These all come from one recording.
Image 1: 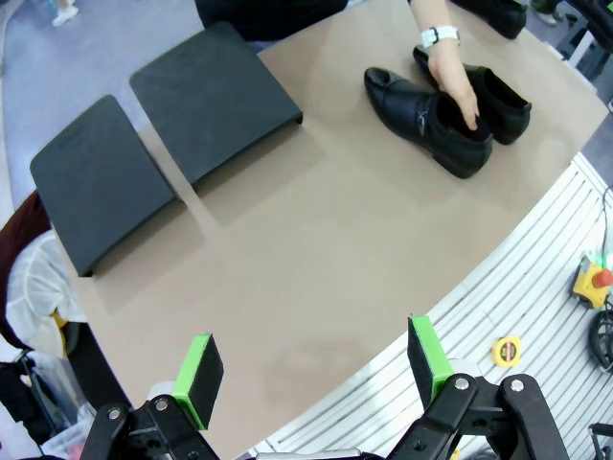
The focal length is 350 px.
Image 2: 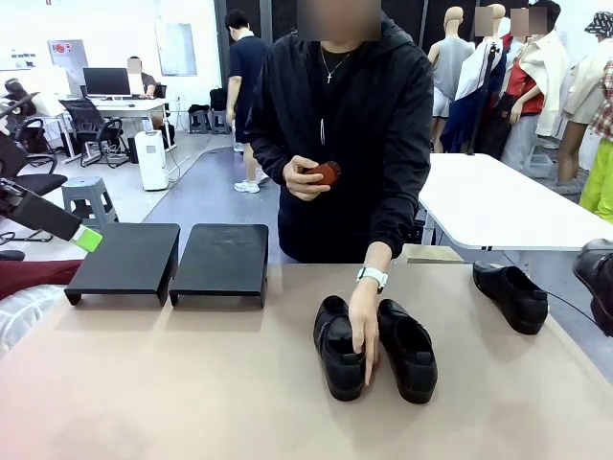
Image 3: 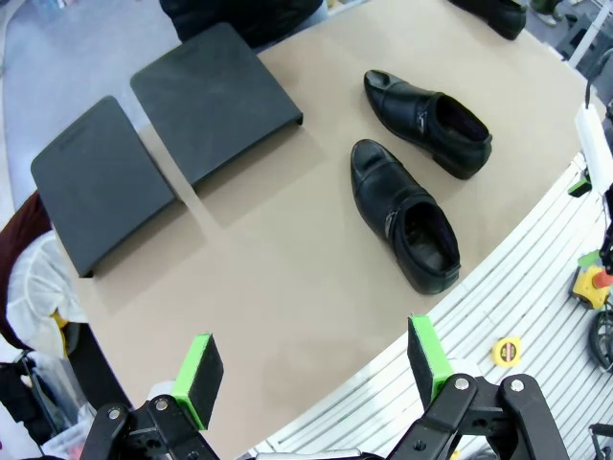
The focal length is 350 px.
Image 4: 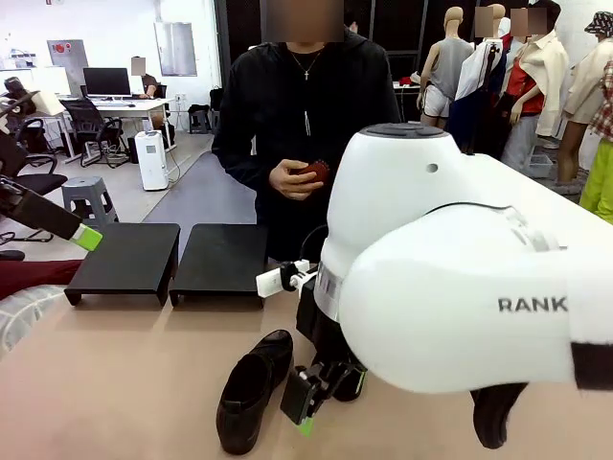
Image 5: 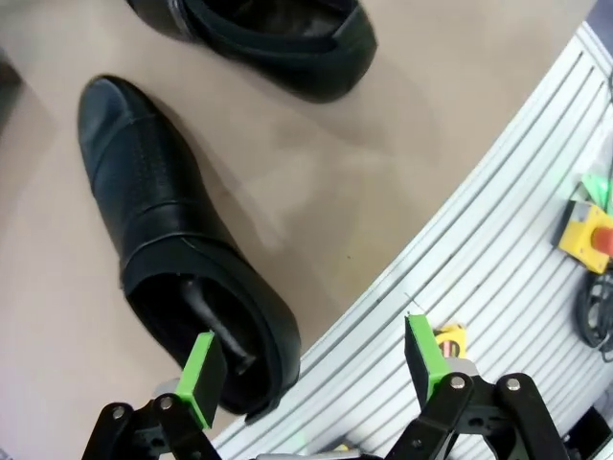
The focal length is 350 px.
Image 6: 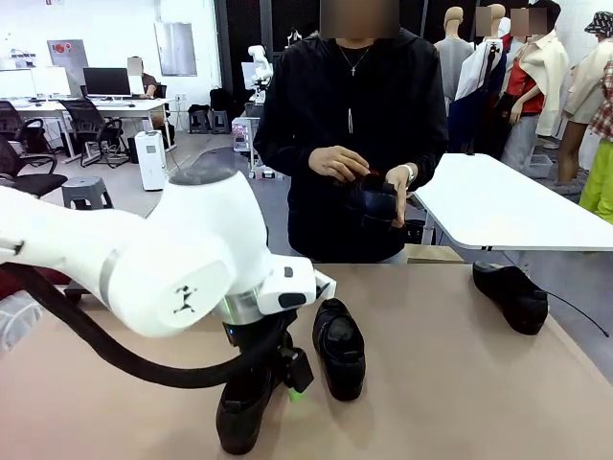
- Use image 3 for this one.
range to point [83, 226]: 0.48m
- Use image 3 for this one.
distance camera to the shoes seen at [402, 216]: 0.45m
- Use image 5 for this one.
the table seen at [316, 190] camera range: 0.26m
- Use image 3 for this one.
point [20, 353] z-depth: 1.21m
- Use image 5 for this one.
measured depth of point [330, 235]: 0.27m
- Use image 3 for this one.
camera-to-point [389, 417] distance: 0.58m
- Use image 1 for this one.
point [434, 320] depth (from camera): 0.62m
